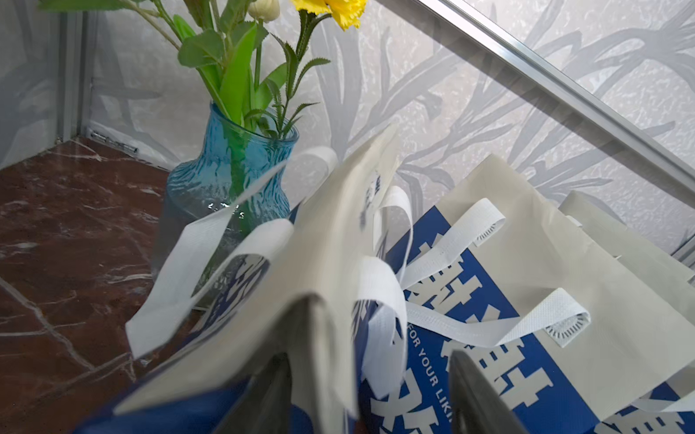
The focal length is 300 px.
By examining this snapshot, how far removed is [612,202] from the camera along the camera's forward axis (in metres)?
0.589

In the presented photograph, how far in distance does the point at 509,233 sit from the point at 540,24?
1.243 ft

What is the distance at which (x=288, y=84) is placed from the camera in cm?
26.6

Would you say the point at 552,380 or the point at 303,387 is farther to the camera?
the point at 552,380

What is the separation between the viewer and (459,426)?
8.4 cm

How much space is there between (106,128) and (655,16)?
0.884 meters

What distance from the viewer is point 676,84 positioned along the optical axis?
0.468 m

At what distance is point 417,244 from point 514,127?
35.3 centimetres

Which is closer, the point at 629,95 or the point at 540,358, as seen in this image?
the point at 540,358

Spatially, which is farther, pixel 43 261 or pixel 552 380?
pixel 43 261

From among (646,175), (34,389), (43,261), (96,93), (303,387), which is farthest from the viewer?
(646,175)

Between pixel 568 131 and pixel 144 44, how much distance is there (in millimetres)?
706

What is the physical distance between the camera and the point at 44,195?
0.362 meters

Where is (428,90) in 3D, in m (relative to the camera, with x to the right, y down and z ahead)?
(0.135, -0.198, 0.475)

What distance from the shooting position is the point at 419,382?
0.865 feet

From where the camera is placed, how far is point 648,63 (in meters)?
0.452

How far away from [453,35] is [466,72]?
5.8 cm

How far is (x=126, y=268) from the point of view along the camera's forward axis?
338 millimetres

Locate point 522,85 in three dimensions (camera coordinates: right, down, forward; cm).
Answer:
(29.9, -20.9, 47.1)

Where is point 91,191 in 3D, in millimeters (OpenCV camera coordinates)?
(-317, -32, 394)

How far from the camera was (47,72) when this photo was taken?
0.416 meters

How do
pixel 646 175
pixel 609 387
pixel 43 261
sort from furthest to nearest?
1. pixel 646 175
2. pixel 43 261
3. pixel 609 387

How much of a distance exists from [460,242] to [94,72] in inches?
21.68
